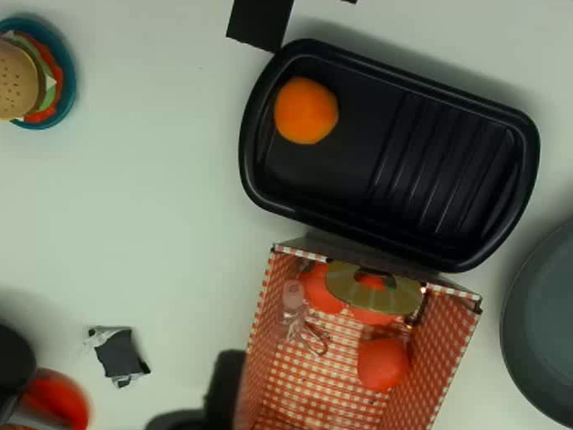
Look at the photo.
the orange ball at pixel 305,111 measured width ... 54 mm
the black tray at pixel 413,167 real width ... 154 mm
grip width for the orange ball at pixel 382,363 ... 50 mm
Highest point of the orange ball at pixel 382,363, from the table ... 57 mm
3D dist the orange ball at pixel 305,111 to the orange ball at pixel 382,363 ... 244 mm
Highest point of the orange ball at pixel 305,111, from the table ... 38 mm
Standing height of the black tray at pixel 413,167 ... 26 mm
